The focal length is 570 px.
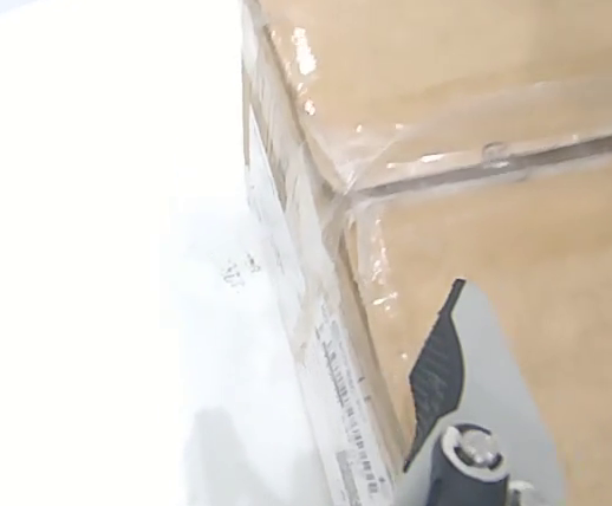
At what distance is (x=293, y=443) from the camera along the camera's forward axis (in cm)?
32.9

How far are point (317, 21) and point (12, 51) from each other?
0.306 m

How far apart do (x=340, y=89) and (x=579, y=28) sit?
0.314 ft

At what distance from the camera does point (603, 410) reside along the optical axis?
0.189 m

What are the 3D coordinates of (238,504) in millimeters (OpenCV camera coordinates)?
(-36, 139, 311)

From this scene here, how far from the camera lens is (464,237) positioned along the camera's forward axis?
20.3cm

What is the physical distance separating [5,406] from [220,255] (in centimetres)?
16.6

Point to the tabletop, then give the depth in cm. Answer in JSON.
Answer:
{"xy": [12, 99], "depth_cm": 39.8}

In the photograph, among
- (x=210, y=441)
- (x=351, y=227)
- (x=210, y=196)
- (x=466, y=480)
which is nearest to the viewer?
(x=466, y=480)

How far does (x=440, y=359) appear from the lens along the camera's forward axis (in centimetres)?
12.1

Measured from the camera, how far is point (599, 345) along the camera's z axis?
0.196 metres

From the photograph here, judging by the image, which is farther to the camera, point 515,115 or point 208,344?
point 208,344

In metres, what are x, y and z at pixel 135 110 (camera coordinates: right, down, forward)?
(-0.123, -0.106, 0.404)

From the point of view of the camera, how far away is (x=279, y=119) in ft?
0.763

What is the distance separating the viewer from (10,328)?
333mm

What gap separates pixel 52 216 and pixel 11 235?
0.105ft

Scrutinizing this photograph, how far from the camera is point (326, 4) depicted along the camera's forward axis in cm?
23.8

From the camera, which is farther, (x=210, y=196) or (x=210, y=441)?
(x=210, y=196)
